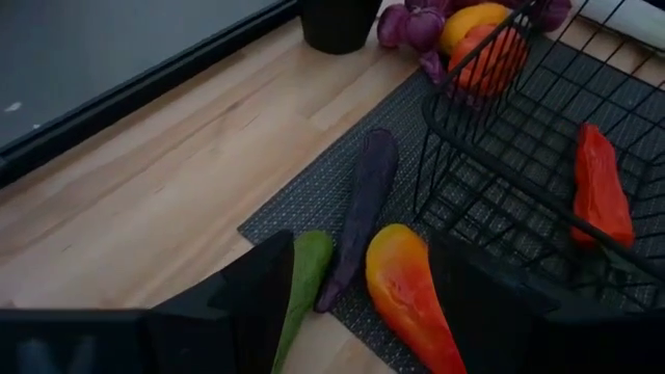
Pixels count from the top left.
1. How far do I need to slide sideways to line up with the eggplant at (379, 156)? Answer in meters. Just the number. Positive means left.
-0.026
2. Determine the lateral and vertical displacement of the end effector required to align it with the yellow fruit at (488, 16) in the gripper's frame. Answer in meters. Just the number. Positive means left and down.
[-0.162, -0.112]
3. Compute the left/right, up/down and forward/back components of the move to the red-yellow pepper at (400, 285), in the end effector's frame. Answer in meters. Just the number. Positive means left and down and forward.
[-0.031, 0.073, 0.083]
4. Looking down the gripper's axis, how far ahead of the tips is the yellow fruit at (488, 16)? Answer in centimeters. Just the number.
32.4
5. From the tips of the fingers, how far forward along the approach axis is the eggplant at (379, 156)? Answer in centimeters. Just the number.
17.5
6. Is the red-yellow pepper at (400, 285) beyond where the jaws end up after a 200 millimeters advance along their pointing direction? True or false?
false
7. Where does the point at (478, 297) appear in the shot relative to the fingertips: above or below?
below
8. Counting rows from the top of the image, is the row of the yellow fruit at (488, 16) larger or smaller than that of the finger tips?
smaller
